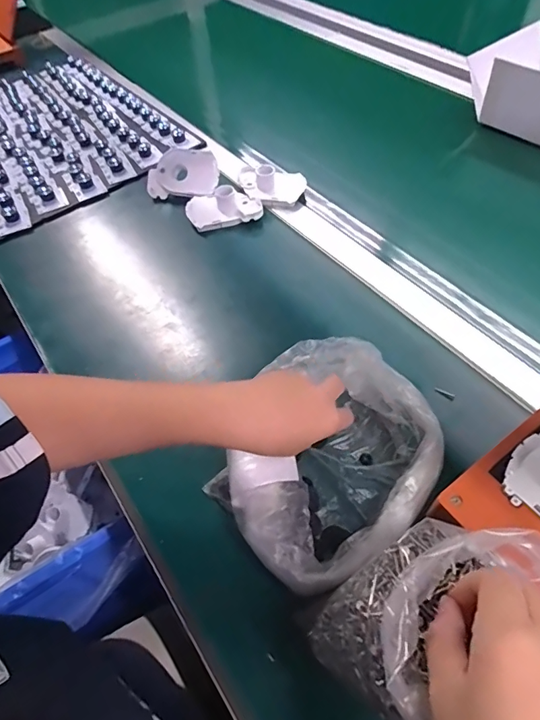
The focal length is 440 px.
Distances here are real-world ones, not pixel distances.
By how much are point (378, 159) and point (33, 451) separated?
121.0 centimetres

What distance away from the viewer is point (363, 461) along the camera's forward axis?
15.61 inches

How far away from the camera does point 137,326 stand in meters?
0.508

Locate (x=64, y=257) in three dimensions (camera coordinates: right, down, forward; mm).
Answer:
(-275, -137, 591)

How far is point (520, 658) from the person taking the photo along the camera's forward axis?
17.5cm

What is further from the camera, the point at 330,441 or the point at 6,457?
the point at 330,441

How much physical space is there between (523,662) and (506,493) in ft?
0.483

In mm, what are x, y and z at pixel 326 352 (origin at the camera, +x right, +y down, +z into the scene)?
(52, -7, 407)

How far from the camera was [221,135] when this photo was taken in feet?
4.613

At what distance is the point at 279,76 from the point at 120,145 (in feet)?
2.287

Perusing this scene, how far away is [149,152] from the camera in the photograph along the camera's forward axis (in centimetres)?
68.9

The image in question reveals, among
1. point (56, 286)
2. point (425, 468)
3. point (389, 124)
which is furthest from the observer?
point (389, 124)

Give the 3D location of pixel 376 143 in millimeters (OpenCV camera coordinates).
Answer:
(288, -587, 1198)

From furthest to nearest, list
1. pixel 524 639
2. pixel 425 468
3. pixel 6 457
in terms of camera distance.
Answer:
1. pixel 425 468
2. pixel 6 457
3. pixel 524 639

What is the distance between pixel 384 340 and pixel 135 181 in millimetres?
455

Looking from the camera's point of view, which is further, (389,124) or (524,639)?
(389,124)

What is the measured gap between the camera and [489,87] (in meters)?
0.643

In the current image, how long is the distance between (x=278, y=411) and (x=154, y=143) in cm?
58.9

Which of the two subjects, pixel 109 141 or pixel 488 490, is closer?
pixel 488 490

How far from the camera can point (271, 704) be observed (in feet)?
1.004

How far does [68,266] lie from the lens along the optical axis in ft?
1.896

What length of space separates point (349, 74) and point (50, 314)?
38.88 inches

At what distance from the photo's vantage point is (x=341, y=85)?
3.712 ft
